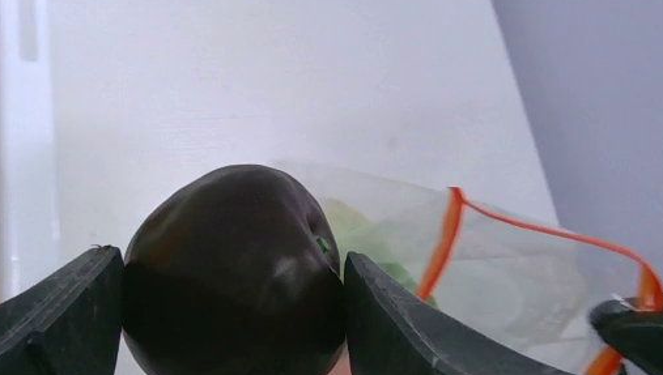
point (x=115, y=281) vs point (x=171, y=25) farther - point (x=171, y=25)
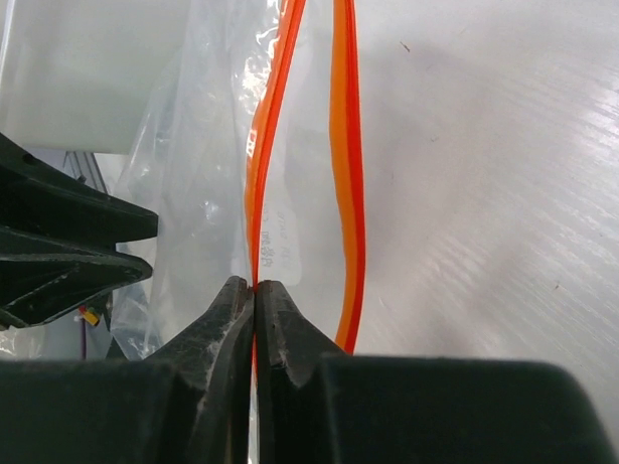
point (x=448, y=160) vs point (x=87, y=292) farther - point (x=87, y=292)
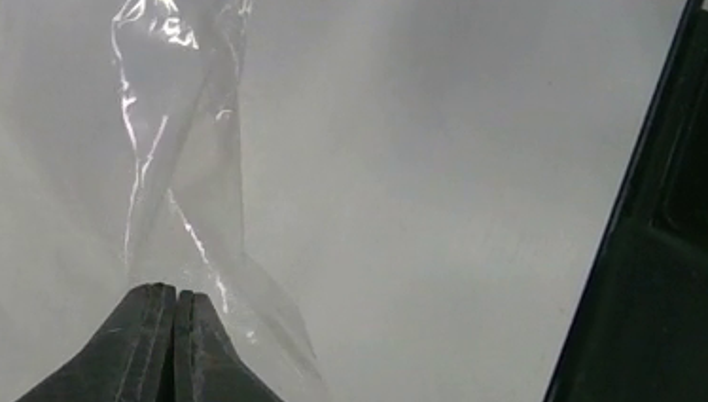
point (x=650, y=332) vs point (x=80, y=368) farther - point (x=650, y=332)
